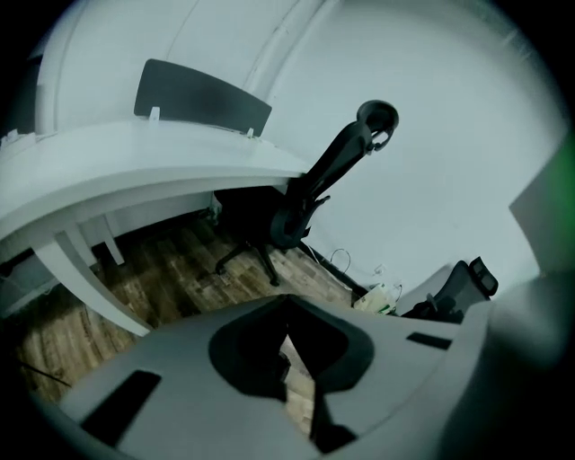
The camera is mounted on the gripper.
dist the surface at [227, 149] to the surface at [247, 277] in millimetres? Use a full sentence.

The distance from the surface at [227, 149] to the surface at [247, 277] is 820 millimeters.

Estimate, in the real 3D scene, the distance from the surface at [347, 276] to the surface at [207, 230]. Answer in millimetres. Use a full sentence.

The direct distance between the surface at [347, 276] and the surface at [207, 230] works out to 1370 millimeters.

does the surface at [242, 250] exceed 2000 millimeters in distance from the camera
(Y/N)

N.

